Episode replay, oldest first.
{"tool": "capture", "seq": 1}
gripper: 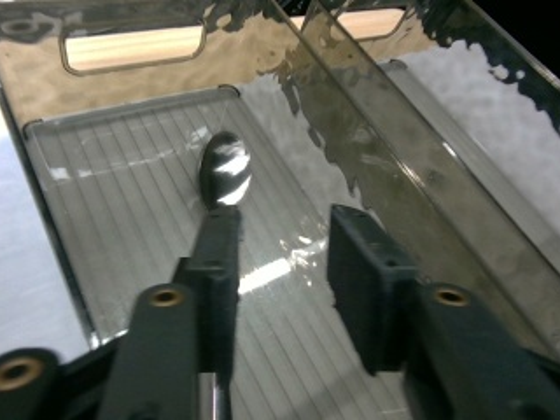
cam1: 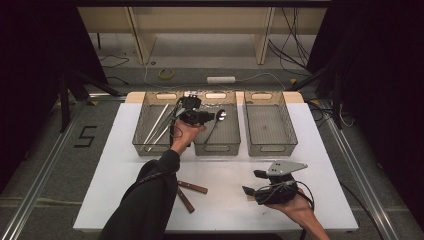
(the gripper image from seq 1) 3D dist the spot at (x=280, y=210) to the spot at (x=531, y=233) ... 21 cm
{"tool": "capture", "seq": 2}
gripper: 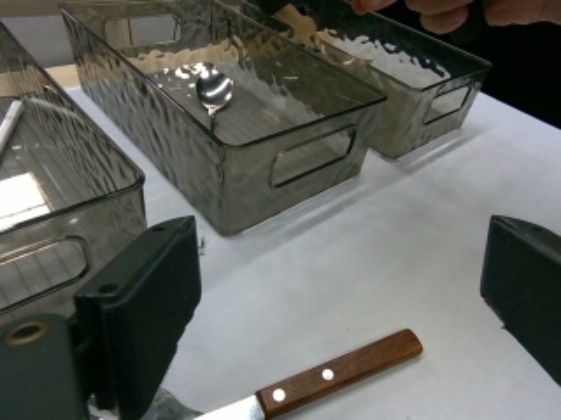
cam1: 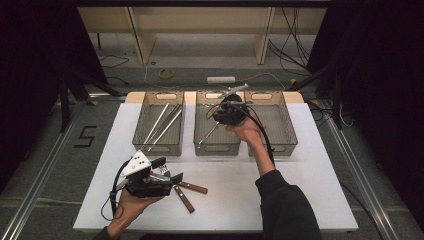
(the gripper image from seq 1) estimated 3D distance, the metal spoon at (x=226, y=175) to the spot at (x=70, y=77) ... 11 cm
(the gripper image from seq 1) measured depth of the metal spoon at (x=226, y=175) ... 21 cm
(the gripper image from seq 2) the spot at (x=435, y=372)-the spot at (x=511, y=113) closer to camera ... the spot at (x=435, y=372)
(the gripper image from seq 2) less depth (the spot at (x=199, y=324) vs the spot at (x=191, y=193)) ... the spot at (x=199, y=324)
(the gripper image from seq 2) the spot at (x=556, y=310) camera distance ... 7 cm
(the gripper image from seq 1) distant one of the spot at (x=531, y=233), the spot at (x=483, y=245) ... the spot at (x=531, y=233)
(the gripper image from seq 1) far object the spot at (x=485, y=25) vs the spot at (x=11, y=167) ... the spot at (x=485, y=25)
